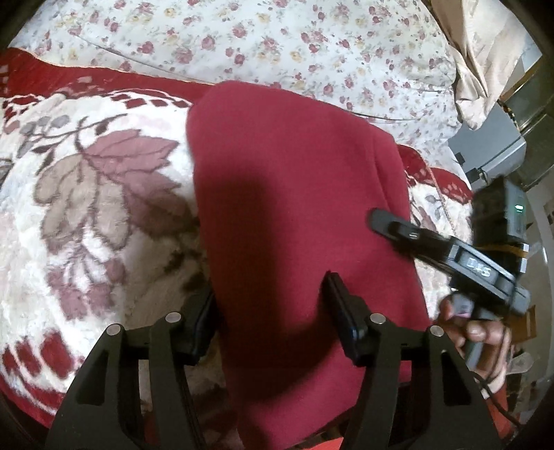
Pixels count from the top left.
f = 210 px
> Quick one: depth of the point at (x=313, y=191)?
135 millimeters.
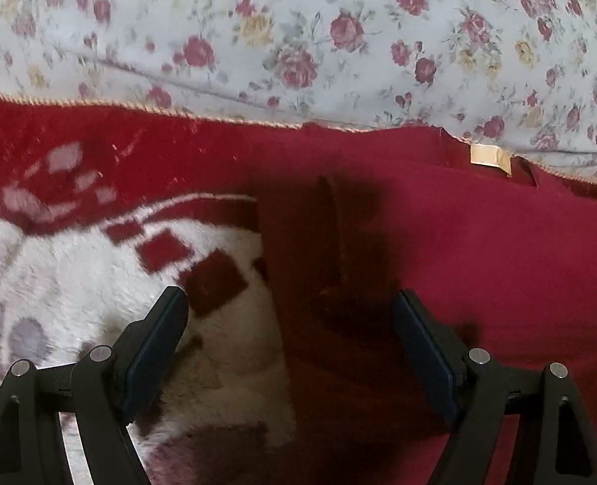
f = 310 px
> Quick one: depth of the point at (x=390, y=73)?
199 millimeters.
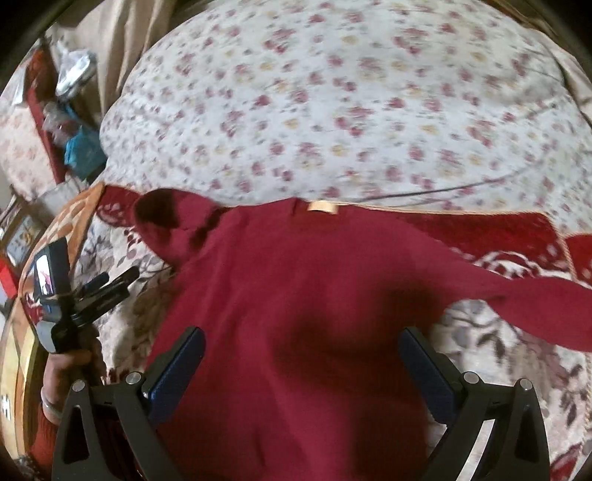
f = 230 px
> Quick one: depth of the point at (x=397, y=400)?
161 millimeters.
